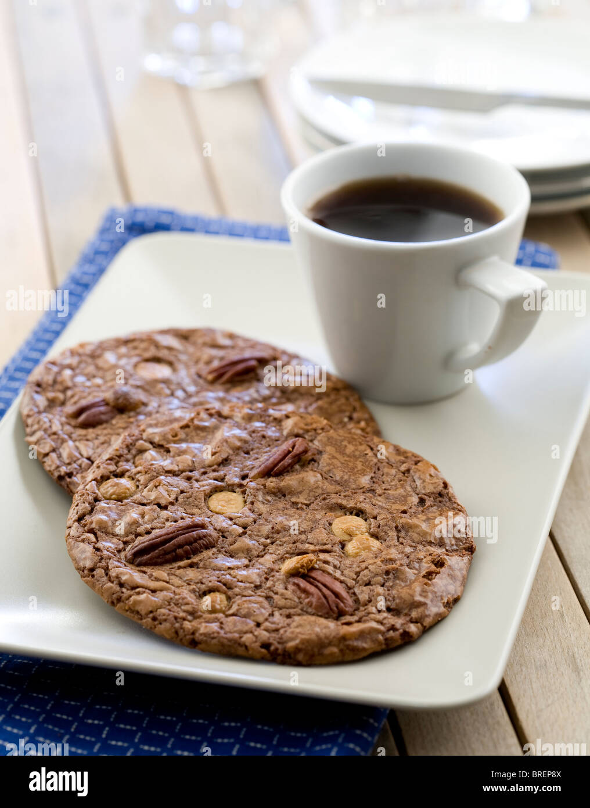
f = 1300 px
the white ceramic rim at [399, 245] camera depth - 384 mm
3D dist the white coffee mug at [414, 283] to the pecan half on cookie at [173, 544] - 108 mm
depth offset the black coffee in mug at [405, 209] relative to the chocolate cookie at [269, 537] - 67 mm
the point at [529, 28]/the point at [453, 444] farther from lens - The point at [529, 28]
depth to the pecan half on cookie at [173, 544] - 352 mm
